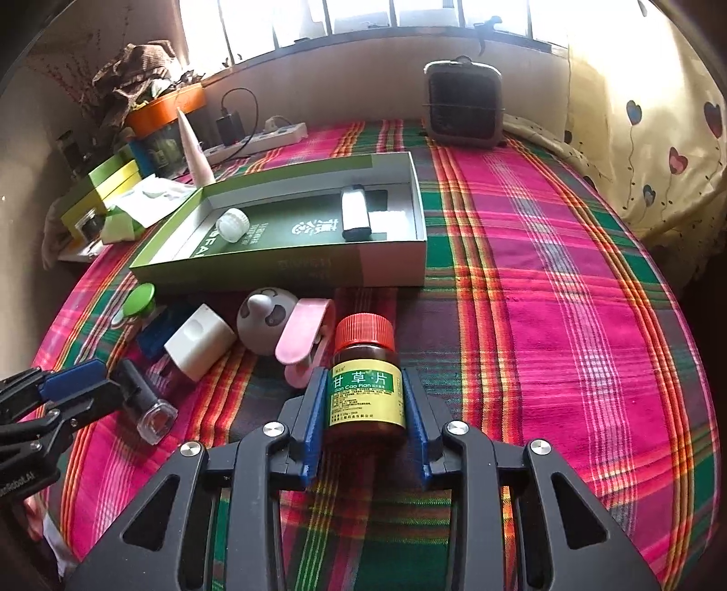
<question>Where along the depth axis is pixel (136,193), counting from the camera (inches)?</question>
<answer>It's 12.4 inches away.</answer>
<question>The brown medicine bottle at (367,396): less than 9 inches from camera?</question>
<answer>yes</answer>
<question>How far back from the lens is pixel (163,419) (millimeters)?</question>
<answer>The camera is 121 millimeters from pixel (163,419).</answer>
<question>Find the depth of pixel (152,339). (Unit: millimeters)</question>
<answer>Its depth is about 155 millimeters.</answer>
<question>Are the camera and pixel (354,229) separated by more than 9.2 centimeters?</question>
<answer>yes</answer>
